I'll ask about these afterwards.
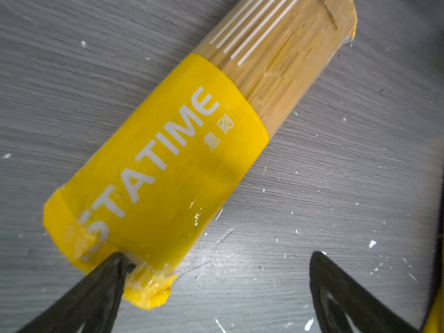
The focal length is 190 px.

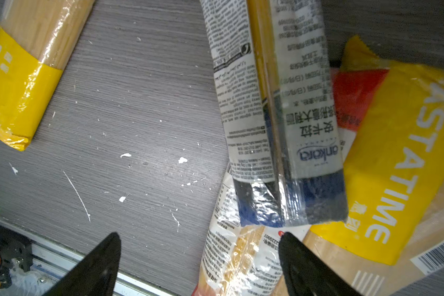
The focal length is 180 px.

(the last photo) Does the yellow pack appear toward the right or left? right
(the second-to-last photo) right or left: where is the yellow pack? left
